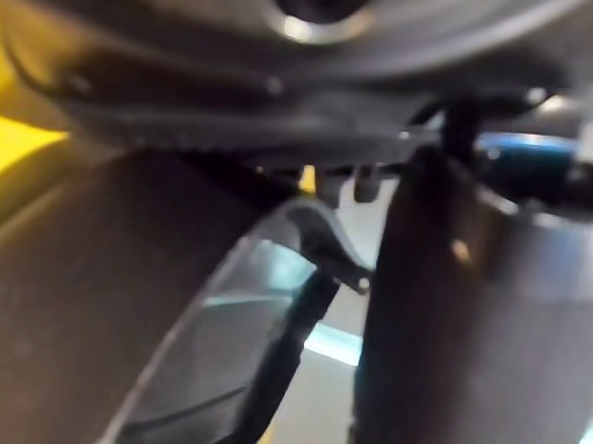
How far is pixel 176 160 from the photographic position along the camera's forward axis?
73 mm

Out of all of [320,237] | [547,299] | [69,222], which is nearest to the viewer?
[547,299]

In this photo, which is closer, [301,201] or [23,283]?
[23,283]

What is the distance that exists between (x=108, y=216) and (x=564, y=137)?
7.7 cm

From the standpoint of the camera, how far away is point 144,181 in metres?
0.070

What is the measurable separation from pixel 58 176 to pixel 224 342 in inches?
2.70

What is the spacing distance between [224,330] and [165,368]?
2.0 centimetres

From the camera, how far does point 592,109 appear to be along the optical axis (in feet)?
0.172

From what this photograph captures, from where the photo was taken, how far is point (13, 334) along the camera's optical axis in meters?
0.057

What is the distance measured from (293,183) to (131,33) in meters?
0.047

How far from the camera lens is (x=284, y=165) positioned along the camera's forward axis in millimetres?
79

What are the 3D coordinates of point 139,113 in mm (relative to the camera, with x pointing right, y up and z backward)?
(-25, 17, -56)

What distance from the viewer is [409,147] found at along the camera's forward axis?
6.1cm

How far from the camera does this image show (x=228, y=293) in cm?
10.4

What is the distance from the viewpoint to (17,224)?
2.59 inches

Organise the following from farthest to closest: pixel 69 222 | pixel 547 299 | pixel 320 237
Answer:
pixel 320 237
pixel 69 222
pixel 547 299

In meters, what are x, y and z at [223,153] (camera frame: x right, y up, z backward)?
(-0.016, 0.015, -0.078)

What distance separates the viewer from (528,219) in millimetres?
43

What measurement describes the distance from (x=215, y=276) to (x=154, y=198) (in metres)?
0.020

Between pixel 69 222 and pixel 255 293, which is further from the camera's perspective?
pixel 255 293

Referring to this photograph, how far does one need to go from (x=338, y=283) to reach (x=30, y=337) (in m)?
0.108

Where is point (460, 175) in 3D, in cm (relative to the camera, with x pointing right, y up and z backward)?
(2.3, 0.6, -4.9)
